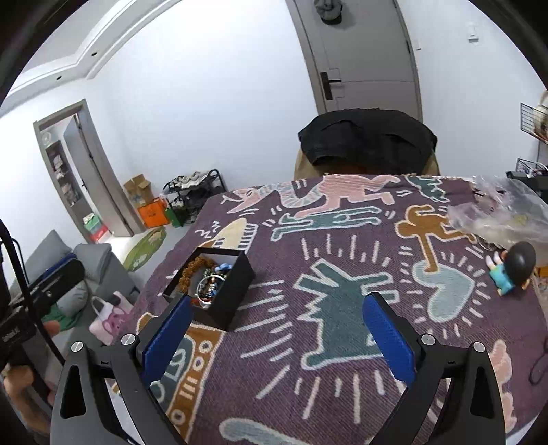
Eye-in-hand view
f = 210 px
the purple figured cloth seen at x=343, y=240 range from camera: 36.8 centimetres
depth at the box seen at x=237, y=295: 30.6 centimetres
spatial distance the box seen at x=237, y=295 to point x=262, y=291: 4.1 centimetres
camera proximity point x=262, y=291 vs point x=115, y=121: point x=262, y=291
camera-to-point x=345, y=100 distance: 131.0 centimetres
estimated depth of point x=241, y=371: 22.4 centimetres
